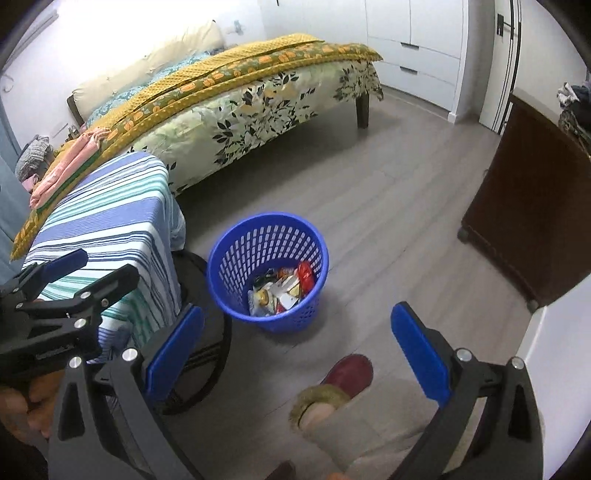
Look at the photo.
**Find the real distance, not the image one, between the point at <253, 257> and the point at <168, 208>.
a. 0.069m b. 0.144m c. 0.302m d. 0.033m**
c. 0.302m

**i need the depth for the point at <303, 357>
a. 0.573m b. 0.332m**
a. 0.573m

**Quick one: the point at <211, 431> nearer the lens than the point at <366, 146>?
a. No b. Yes**
b. Yes

